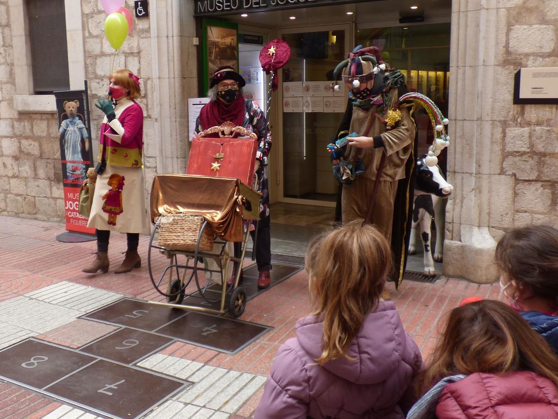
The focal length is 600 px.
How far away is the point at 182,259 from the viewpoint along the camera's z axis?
681cm

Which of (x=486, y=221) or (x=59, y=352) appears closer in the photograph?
(x=59, y=352)

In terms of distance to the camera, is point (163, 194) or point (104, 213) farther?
point (104, 213)

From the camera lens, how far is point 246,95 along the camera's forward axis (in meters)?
8.69

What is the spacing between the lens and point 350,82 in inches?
197

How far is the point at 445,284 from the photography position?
5779mm

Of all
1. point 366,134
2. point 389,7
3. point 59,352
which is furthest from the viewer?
point 389,7

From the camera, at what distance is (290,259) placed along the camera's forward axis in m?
6.74

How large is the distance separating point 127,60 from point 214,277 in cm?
345

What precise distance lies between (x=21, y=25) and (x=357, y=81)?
19.8ft

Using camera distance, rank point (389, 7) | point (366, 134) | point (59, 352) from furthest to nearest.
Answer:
point (389, 7) > point (366, 134) > point (59, 352)

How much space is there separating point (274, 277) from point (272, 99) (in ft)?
13.0

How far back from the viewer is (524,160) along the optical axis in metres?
5.49

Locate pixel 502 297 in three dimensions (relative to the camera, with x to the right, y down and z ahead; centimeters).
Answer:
(190, 74, 521)

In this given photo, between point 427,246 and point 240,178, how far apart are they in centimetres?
214

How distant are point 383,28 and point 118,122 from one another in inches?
150

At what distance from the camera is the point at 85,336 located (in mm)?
4631

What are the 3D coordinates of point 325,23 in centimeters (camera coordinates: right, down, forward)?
(64, -257, 824)

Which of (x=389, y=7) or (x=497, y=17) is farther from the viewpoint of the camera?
(x=389, y=7)

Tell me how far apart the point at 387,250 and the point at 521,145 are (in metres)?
4.08

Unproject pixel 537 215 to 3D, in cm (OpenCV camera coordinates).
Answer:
(233, 5, 551)

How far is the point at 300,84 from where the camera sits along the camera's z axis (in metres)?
8.72

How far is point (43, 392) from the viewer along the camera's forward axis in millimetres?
3758
